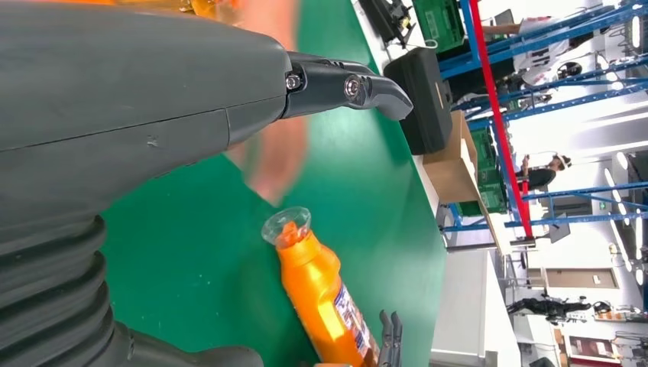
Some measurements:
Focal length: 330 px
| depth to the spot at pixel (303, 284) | 381 mm |
